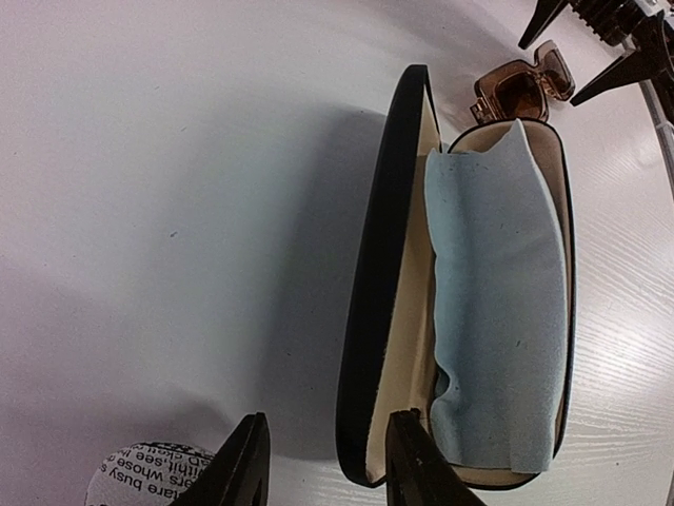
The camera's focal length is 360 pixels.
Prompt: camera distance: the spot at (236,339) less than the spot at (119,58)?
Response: Yes

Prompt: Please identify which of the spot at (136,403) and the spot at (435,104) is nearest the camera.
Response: spot at (136,403)

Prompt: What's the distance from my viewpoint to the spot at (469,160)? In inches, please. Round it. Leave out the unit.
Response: 6

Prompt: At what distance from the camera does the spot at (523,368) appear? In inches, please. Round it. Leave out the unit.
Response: 4

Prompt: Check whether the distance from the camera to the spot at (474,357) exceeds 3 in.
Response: Yes

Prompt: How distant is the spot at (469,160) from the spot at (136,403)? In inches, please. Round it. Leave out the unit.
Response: 7

